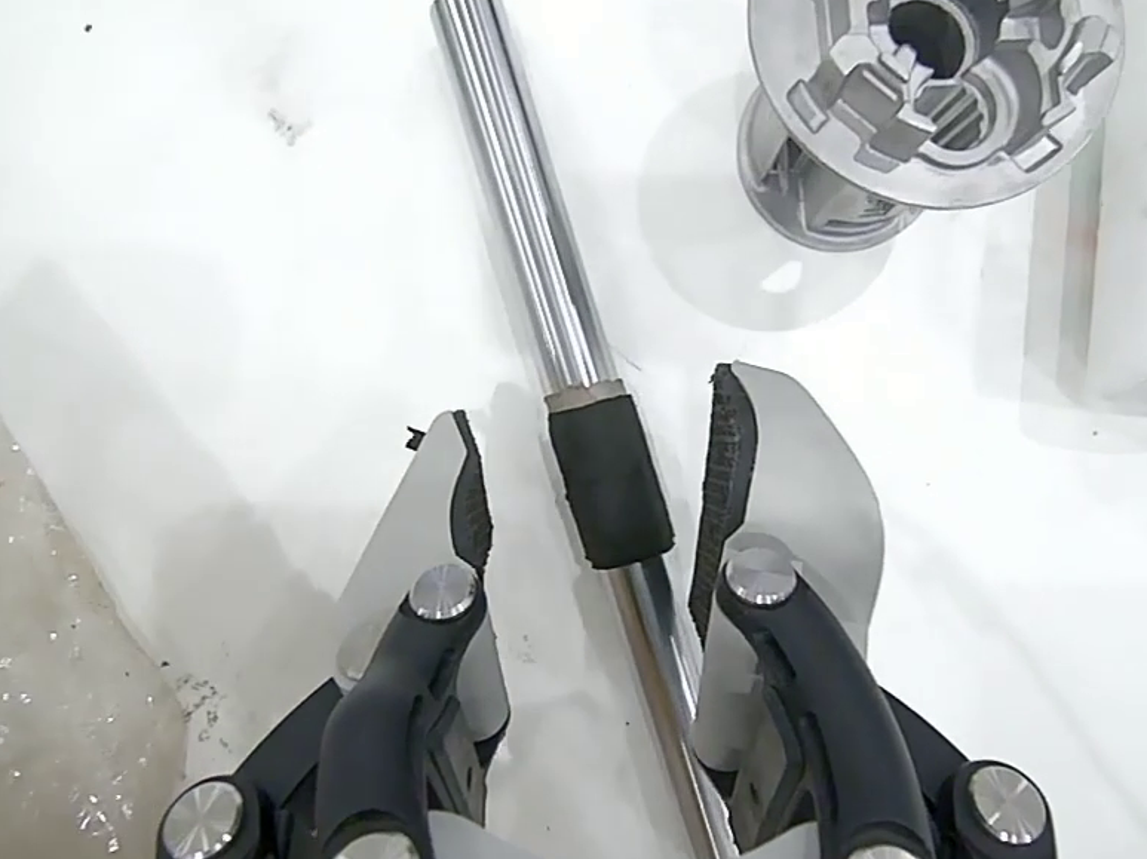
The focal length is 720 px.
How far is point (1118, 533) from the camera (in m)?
0.155
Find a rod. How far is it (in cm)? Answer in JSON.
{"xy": [469, 15], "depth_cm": 15.0}
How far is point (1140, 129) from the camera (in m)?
0.133
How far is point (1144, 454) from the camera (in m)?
0.156
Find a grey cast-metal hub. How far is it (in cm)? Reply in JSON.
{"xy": [944, 74], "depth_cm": 10.9}
